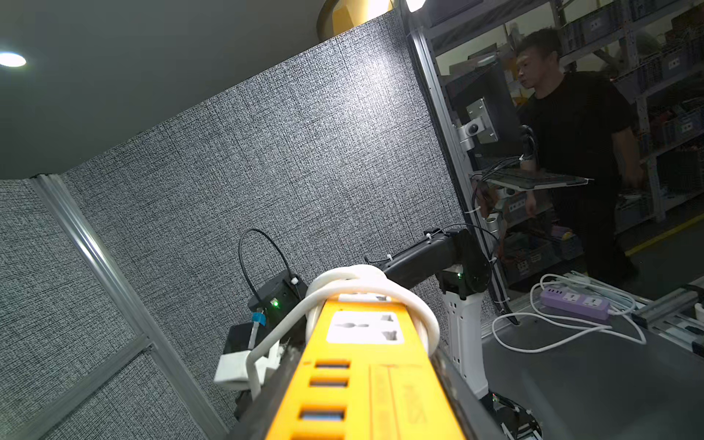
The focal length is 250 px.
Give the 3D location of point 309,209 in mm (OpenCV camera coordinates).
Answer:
(-147, -41, 722)

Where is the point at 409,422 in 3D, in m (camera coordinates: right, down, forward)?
(0.011, 0.041, 0.055)

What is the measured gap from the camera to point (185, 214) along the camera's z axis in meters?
0.688

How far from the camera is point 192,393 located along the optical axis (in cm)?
75.3

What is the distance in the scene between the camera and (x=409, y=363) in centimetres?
7.3

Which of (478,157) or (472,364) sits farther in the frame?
(478,157)

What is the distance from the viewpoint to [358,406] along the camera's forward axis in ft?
0.198

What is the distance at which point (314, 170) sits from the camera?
27.79 inches

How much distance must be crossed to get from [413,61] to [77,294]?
103.5 cm

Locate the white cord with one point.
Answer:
[365, 283]

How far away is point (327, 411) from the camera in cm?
6.0

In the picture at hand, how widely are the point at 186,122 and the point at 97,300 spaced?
493 mm

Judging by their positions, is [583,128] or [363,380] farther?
[583,128]

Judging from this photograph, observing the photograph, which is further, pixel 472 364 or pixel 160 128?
pixel 160 128

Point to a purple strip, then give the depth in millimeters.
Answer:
(575, 303), 713 millimeters

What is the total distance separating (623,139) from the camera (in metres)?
1.233

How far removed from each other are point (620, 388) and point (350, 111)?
86.4 cm

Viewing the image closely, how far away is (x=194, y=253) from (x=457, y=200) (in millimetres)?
794

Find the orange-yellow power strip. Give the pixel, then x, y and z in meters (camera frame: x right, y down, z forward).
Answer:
[365,381], at (0.001, 0.040, 0.067)

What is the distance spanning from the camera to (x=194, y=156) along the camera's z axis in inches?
26.26
